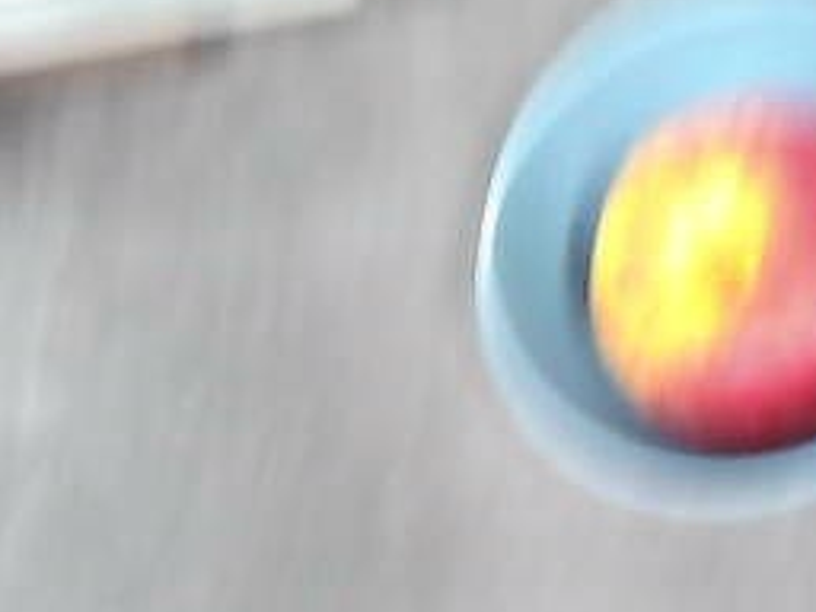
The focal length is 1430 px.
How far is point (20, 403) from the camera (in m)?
0.453
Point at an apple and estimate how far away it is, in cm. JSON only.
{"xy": [760, 291], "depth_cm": 29.2}
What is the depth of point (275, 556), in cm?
40.2
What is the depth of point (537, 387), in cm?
32.7
